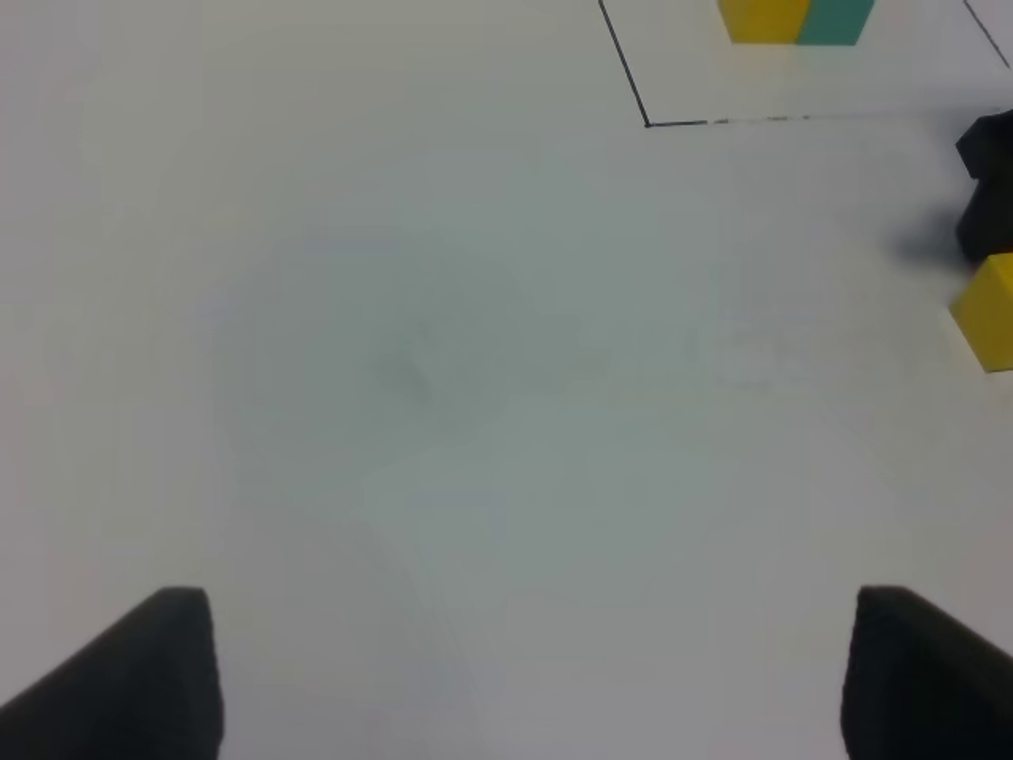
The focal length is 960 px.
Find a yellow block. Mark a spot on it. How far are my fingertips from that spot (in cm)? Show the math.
Where the fingertips would meet: pixel (541, 620), depth ~ 12.4 cm
Yellow block: pixel (983, 312), depth ~ 43.6 cm
Ahead = object depth - fingertip depth = 43.6 - 12.4 = 31.2 cm
Right of the fingertips ~ 20.7 cm
Down from the fingertips ~ -6.3 cm
Straight-line distance = sqrt(ahead**2 + right**2 + down**2) = sqrt(31.2**2 + 20.7**2 + (-6.3)**2) = 38.0 cm
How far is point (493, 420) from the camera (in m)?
0.400
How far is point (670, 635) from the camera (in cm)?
35.7
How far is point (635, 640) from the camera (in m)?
0.354
